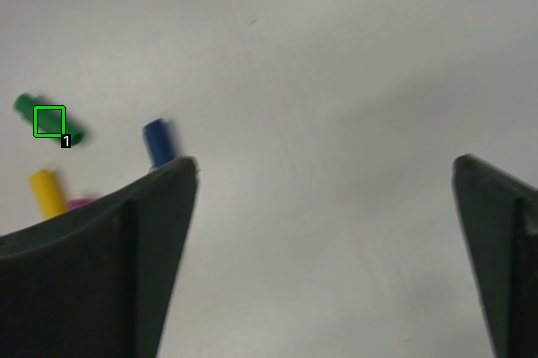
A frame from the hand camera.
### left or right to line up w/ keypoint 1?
left

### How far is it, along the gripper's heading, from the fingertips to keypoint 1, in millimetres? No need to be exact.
75

